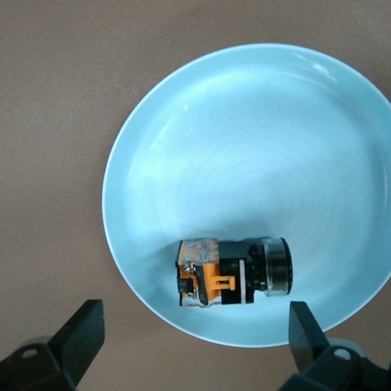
tell me up or down in the wrist image to point at the orange switch seen at (234, 272)
[A] down
[B] up
B
lateral/vertical alignment correction for the blue plate seen at (295, 122)
[A] right 58mm, then down 106mm
[B] left 58mm, then up 106mm
[C] right 58mm, then up 106mm
[D] left 58mm, then down 106mm
C
How far apart sideways are the gripper tips and the orange switch seen at (234, 272), and in what direction?
[A] left 20mm
[B] right 20mm
B
What is the depth gap between the gripper fingertips and the blue plate seen at (295, 122), along the approach direction only?
[A] 10mm
[B] 35mm
[C] 19mm
B
